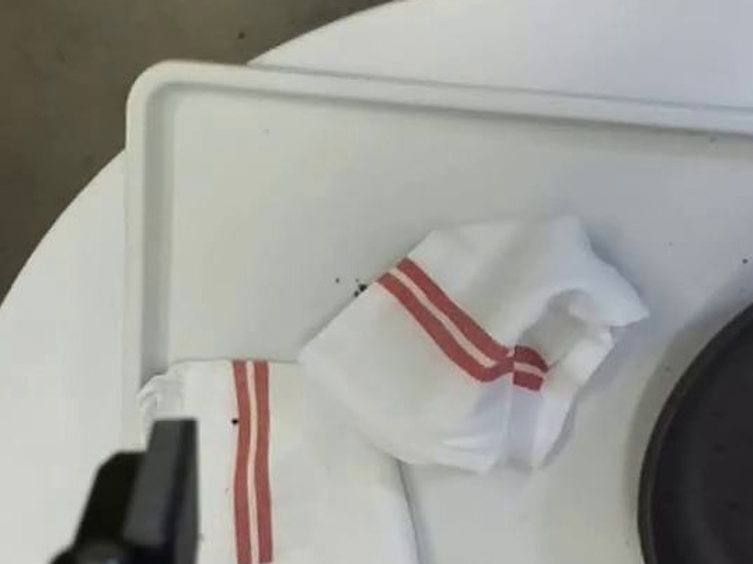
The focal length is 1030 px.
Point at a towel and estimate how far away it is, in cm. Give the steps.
Pixel: (464, 347)
Edge pixels: (381, 446), (588, 244)
Size in the image = √((588 - 381)² + (446 - 244)²) = 289 px
True size ≈ 16.6 cm
Distance = focal length · true size / size in the image = 1030 · 16.6 / 289 = 59.2 cm
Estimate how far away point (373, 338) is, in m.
0.614
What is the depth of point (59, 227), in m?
0.679
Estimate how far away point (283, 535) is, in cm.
70.1
